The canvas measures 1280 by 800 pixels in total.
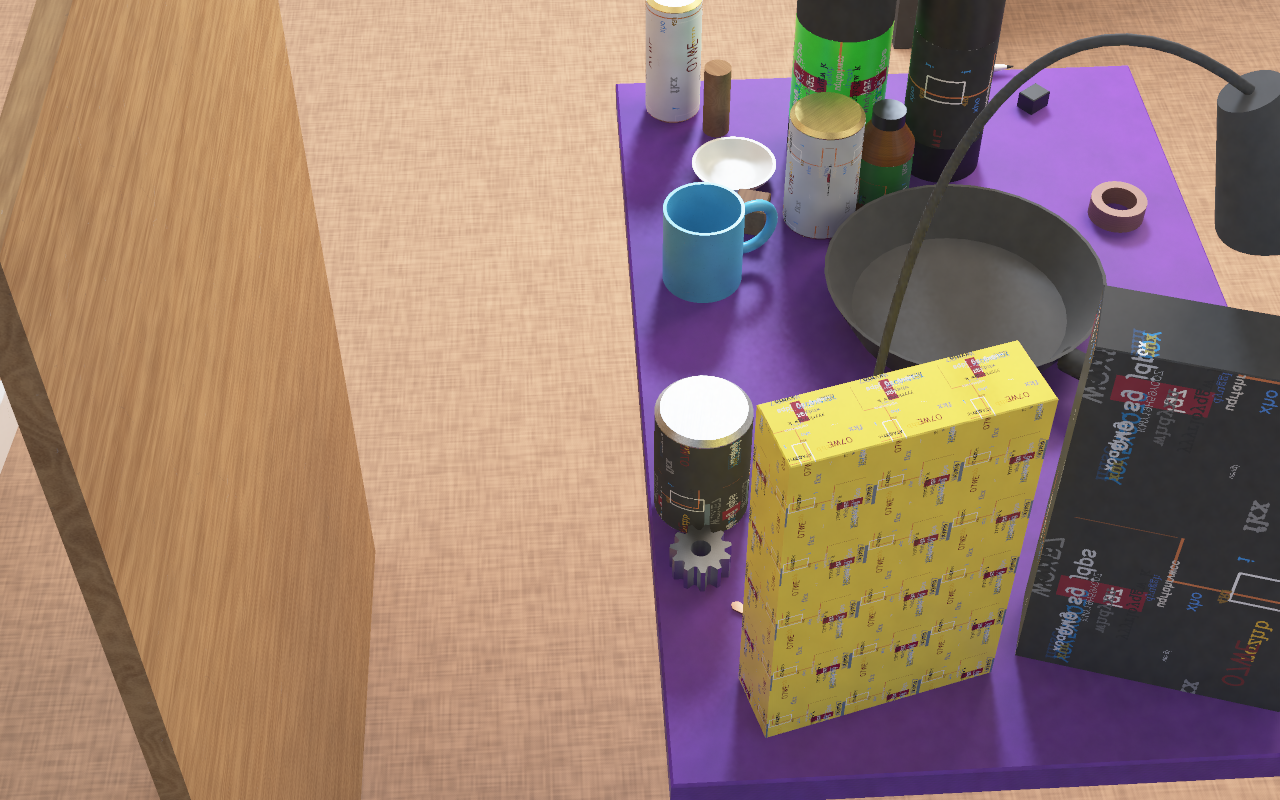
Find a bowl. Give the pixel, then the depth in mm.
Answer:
(734, 163), 1682 mm

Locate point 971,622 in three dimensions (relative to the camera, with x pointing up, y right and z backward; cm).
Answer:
(-15.4, 23.0, -122.8)

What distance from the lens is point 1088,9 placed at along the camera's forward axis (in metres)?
3.15

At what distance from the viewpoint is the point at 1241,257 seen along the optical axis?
269.7 centimetres

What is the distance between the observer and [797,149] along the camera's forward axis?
154.9cm

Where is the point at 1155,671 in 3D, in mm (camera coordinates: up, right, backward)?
(-194, 369, -1266)

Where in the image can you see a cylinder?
(716, 98)

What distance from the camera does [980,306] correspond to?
154.6 cm

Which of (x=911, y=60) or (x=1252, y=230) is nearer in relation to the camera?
(x=1252, y=230)

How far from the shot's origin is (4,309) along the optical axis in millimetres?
853

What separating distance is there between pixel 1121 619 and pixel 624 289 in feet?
4.90

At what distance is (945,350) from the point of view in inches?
59.39

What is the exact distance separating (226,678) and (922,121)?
2.609 ft

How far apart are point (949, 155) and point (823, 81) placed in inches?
5.69

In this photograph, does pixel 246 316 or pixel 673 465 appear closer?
pixel 673 465

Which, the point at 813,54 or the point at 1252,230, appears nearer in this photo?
the point at 1252,230

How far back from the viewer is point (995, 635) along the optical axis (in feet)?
4.11

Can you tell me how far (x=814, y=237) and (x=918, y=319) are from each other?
134 millimetres

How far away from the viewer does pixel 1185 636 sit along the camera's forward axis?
4.038ft
